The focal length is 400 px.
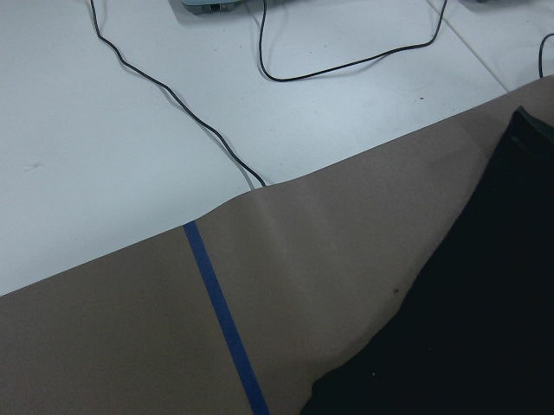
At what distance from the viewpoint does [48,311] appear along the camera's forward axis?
0.969ft

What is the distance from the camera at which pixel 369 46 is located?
0.532 m

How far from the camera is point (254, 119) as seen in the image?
48.7 cm

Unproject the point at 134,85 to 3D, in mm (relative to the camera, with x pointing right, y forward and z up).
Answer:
(-184, 518, 161)

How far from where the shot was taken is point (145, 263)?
1.008 ft

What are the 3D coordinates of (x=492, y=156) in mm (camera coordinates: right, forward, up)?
(177, 332, 44)

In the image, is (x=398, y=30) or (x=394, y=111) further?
(x=398, y=30)

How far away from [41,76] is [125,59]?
0.112 metres

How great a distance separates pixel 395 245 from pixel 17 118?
47.8 centimetres

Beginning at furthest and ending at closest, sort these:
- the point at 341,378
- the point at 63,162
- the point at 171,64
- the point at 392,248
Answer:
the point at 171,64 → the point at 63,162 → the point at 392,248 → the point at 341,378

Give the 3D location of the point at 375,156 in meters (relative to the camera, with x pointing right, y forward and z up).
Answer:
(0.082, 0.338, 0.045)

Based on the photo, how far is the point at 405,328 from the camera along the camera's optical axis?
0.277 m

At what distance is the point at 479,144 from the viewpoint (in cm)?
34.0

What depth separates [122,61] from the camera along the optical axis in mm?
535

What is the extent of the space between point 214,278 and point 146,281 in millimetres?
51

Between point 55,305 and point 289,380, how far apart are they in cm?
17.9

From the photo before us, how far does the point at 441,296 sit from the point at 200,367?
0.174 meters

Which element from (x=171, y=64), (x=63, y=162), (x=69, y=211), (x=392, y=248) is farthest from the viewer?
(x=171, y=64)

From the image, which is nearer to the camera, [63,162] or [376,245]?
[376,245]

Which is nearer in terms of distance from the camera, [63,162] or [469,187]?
[469,187]

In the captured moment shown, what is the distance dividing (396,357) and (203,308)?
138mm

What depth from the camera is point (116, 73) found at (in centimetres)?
52.8

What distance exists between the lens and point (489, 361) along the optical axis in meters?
0.267
